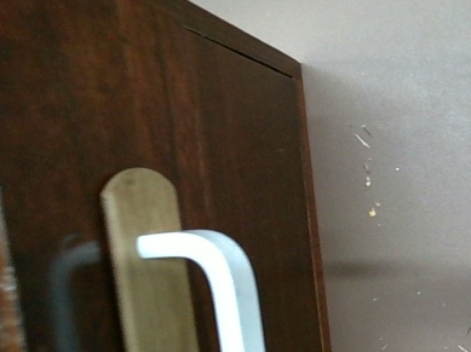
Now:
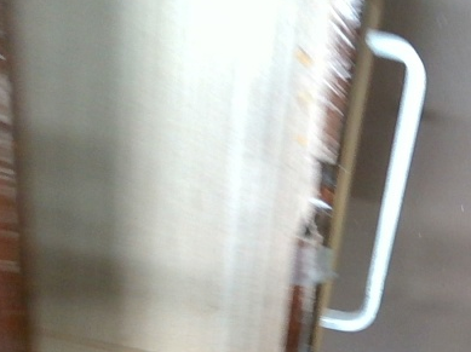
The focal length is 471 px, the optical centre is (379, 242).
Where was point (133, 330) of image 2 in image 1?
out of view
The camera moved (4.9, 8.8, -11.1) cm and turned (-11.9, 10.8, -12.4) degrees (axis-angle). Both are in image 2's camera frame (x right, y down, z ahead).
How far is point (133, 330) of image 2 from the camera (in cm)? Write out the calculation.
Same point in image 1: out of view, so can't triangulate
Depth by eye ≈ 33.0 cm
